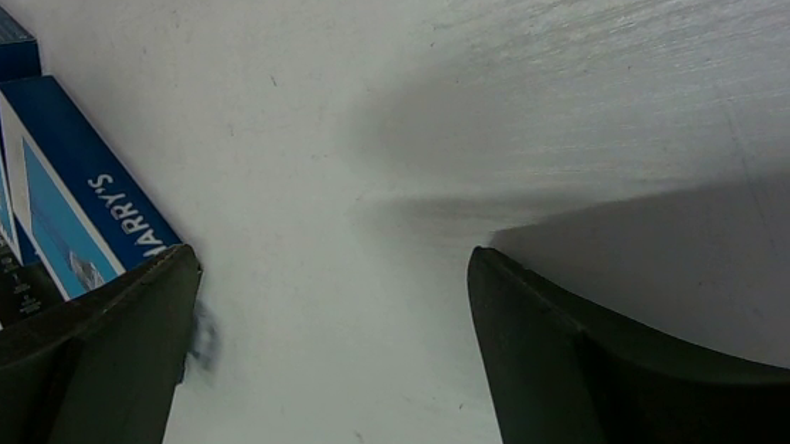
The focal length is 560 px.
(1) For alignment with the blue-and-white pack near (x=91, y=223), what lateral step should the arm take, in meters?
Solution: left: 0.121 m
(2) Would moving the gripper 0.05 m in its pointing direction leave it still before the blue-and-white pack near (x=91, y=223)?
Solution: yes
